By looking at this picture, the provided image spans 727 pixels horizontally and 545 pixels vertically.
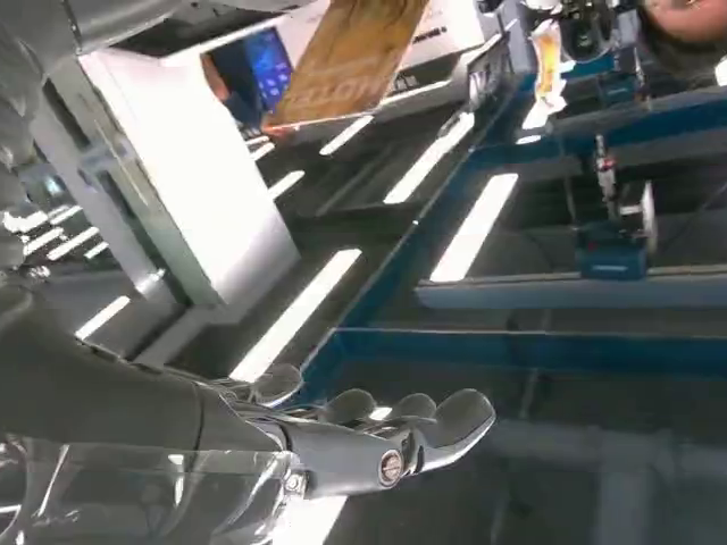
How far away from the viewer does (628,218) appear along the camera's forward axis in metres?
1.948

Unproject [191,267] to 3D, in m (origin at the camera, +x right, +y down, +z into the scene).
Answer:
(-1.309, -0.039, 3.710)

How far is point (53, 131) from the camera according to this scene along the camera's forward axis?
3.565 m

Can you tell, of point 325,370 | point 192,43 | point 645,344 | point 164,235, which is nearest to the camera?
point 192,43

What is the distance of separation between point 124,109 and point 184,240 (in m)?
0.944

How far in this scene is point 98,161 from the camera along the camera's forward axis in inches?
136.47

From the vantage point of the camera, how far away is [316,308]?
338.6 cm

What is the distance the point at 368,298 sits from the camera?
3.004m

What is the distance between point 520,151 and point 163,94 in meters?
2.995

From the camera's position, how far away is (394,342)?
2.567 meters

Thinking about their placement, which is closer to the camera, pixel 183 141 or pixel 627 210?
pixel 627 210

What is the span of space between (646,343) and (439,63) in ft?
22.263

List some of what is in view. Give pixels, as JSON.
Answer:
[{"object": "card", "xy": [350, 51]}]

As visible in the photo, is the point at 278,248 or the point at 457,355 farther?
the point at 278,248

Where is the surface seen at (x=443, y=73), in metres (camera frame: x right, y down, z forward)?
(1.256, -3.141, 7.765)

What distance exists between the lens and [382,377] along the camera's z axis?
262.7 cm

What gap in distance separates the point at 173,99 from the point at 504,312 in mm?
2666

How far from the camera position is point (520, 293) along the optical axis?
99.43 inches
